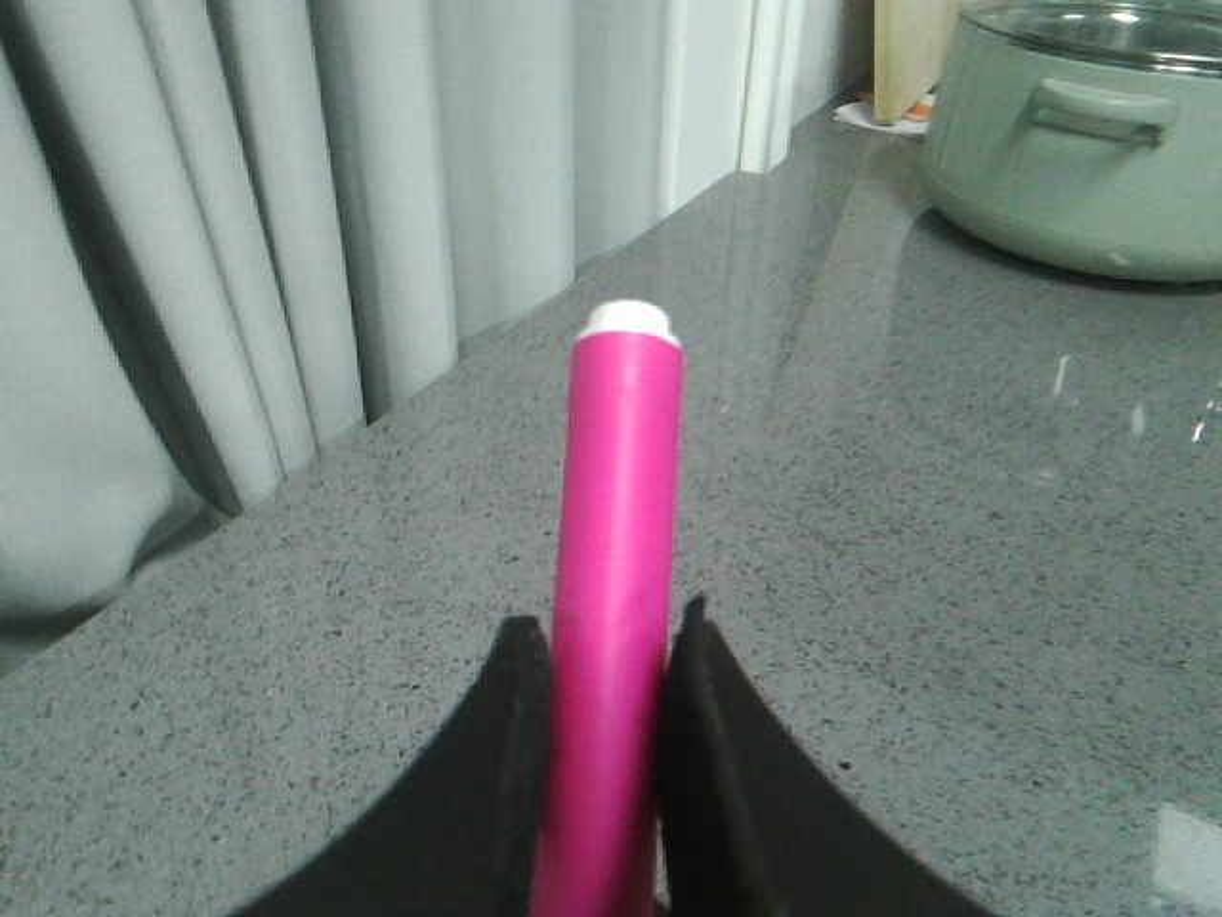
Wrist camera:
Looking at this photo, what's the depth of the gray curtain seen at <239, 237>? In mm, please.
It's 364 mm away.

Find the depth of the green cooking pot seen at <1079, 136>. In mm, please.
Around 535 mm.

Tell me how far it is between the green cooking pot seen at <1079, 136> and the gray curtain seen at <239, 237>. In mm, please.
My estimate is 450 mm.

